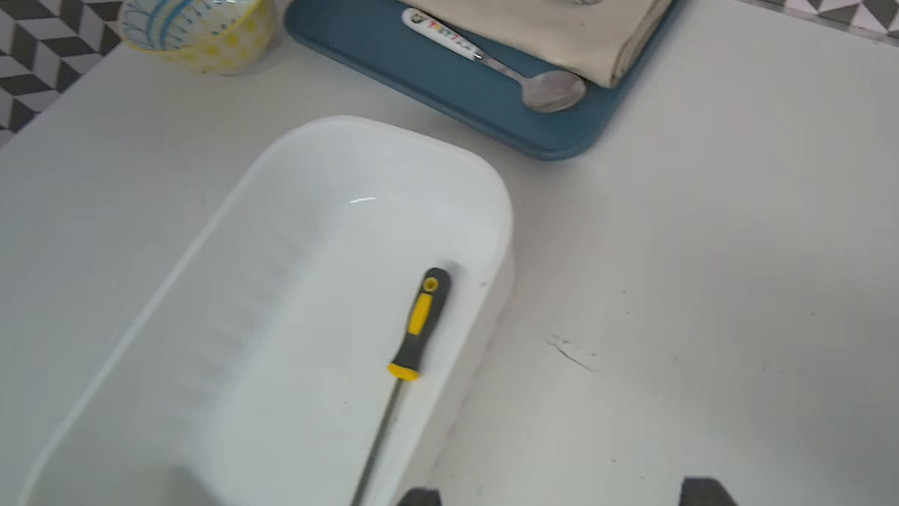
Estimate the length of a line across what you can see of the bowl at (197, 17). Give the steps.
True size ≈ 13.5 cm
Edge pixels: (116, 25), (271, 0)
Apparent size = √((271 − 116)² + (25 − 0)²) = 157 px
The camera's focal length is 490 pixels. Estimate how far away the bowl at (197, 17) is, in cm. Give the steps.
Distance from the camera = focal length × true size / apparent size = 490 × 13.5 / 157 = 42.1 cm
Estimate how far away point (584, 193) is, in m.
0.32
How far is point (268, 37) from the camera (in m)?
0.42
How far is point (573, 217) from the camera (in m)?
0.31
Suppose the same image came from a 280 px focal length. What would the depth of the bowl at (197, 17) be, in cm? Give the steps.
Distance from the camera = focal length × true size / apparent size = 280 × 13.5 / 157 = 24.1 cm
